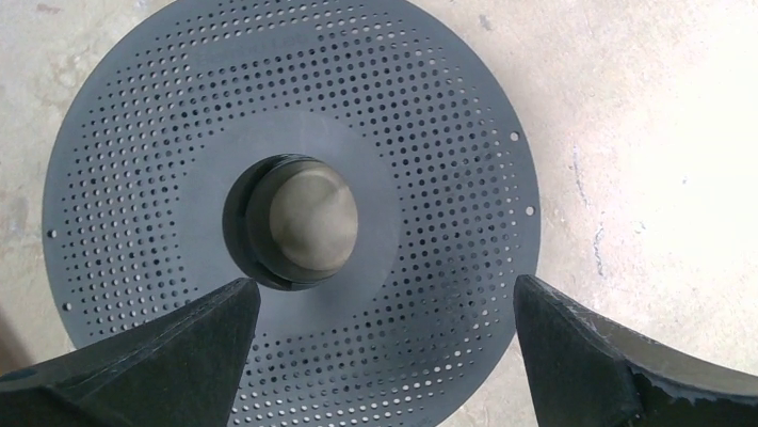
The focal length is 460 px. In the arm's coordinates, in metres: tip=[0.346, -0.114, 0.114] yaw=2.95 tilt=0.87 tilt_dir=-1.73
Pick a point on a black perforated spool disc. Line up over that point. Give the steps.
Black perforated spool disc: pixel (288, 63)
Spot straight below the gripper: (393, 276)
Gap right in the picture ≈ -0.042 m
Gap up in the picture ≈ 0.084 m
Picture right, in the arm's axes = (cos(yaw), sin(yaw)) = (cos(2.95), sin(2.95)) = (-0.982, 0.190)
Picture up, in the arm's axes = (-sin(yaw), cos(yaw)) = (-0.190, -0.982)
Move = gap right × picture right + gap up × picture up = -0.042 × (-0.982, 0.190) + 0.084 × (-0.190, -0.982) = (0.025, -0.090) m
Target = tip + move = (0.346, -0.114) + (0.025, -0.090) = (0.371, -0.204) m
Distance to move = √(0.025² + (-0.090)²) = 0.093 m
Lined up to begin with (within 0.02 m)? 0.093 ≥ 0.02, so no
